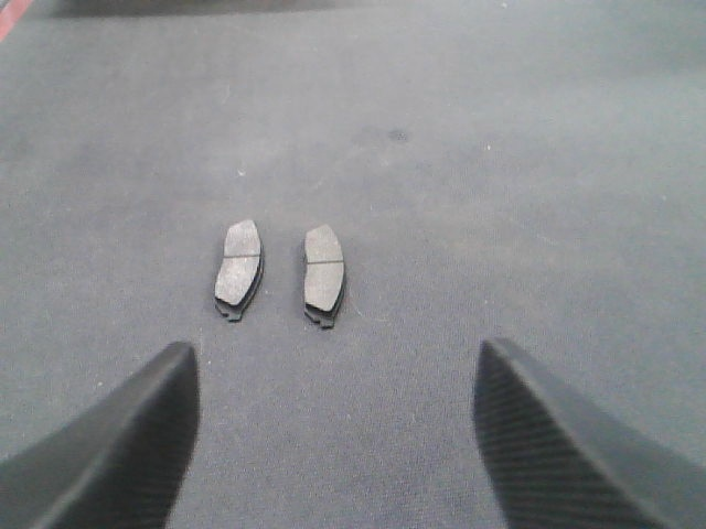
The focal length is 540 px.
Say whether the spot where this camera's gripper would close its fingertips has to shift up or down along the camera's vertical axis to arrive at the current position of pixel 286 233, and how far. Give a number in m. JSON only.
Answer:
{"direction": "up", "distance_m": 0.039}

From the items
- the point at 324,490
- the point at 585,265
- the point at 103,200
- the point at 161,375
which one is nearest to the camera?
the point at 161,375

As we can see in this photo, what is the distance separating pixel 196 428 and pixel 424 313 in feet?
1.106

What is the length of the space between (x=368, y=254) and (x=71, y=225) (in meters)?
0.290

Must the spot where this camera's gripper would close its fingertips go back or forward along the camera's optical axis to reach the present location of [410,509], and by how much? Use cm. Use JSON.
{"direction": "forward", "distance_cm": 22.0}

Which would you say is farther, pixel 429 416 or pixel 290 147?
pixel 290 147

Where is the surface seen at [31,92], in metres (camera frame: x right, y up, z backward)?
(-0.402, 0.199, -0.720)

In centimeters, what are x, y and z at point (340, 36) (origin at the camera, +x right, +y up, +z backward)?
(0.4, 31.3, -82.8)

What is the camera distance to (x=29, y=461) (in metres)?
0.072

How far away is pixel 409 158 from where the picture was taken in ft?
1.972

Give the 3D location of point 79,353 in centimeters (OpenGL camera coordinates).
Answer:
(-20.0, -8.6, -42.6)

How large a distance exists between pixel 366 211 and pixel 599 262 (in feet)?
0.709

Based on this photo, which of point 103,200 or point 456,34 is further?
point 456,34

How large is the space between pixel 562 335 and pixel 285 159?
33.6 cm

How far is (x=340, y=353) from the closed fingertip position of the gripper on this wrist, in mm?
306

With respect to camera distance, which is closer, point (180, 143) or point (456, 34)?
point (180, 143)

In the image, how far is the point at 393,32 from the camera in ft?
2.738

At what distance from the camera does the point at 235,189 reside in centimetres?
56.7

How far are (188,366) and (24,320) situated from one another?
1.326ft

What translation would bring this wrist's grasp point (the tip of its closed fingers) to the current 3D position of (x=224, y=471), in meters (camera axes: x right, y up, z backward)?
(-0.074, -0.120, -0.239)

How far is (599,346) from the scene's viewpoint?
1.385 feet

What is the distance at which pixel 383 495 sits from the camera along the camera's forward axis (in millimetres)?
347

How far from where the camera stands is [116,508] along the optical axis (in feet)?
0.265

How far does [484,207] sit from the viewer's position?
54.0cm

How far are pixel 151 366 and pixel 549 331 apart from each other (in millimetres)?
390

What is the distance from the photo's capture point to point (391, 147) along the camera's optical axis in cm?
61.8

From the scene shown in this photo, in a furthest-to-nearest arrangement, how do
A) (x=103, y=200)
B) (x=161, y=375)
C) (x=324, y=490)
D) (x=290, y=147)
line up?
(x=290, y=147), (x=103, y=200), (x=324, y=490), (x=161, y=375)
